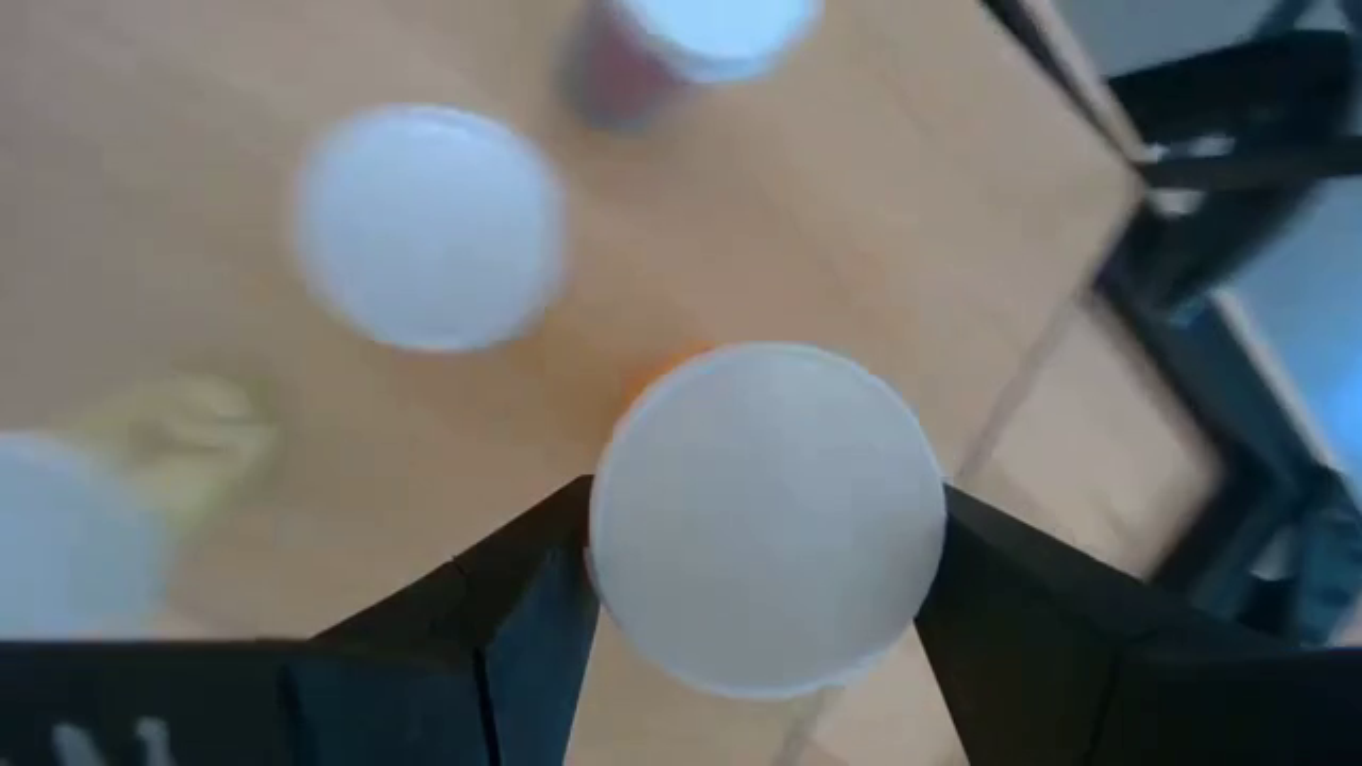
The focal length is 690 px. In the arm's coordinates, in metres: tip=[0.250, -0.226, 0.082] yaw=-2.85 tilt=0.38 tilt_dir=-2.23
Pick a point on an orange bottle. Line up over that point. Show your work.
Orange bottle: pixel (767, 520)
Where the gripper would land: (753, 503)
Error right in the image ≈ -0.009 m, after correcting for the viewing angle (in raw pixels, the point is right of the landing spot)
Error up in the image ≈ 0.006 m, after correcting for the viewing angle (in raw pixels, the point is below the landing spot)
Image right, in the arm's axes = (cos(yaw), sin(yaw)) = (cos(-2.85), sin(-2.85)) = (-0.958, -0.287)
Image up, in the arm's axes = (-sin(yaw), cos(yaw)) = (0.287, -0.958)
Move = error right × image right + error up × image up = -0.009 × (-0.958, -0.287) + 0.006 × (0.287, -0.958) = (0.010, -0.003) m
New position = tip + move = (0.250, -0.226) + (0.010, -0.003) = (0.260, -0.229) m
Length of the move = √(0.010² + (-0.003)²) = 0.010 m
Lined up already (within 0.02 m)? 0.010 < 0.02, so yes
